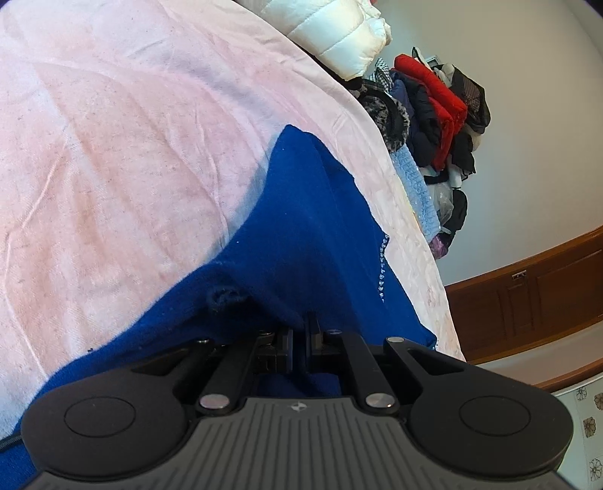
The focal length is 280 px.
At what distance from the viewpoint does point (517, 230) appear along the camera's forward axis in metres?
1.715

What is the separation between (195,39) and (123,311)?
20.3 cm

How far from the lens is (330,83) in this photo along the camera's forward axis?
0.360 metres

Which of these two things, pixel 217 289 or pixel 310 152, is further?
pixel 310 152

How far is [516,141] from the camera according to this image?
4.990ft

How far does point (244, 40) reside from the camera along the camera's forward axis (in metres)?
0.245

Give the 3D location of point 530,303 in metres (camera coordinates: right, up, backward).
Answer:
(1.962, -0.452, -1.765)

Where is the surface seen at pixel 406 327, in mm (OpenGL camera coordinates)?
(122, -88, -298)

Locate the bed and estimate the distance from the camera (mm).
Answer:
(113,170), 101 mm

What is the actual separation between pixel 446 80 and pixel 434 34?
709 millimetres

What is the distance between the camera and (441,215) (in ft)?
5.246

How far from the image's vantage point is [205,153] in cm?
15.0

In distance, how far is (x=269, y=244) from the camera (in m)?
0.138

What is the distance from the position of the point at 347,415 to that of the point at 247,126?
0.189 meters

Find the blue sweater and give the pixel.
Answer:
(302, 234)

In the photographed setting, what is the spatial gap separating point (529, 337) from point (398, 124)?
2504 millimetres

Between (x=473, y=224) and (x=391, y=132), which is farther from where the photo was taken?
(x=473, y=224)

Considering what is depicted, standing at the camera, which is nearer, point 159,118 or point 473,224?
point 159,118

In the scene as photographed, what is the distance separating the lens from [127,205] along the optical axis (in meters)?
0.104
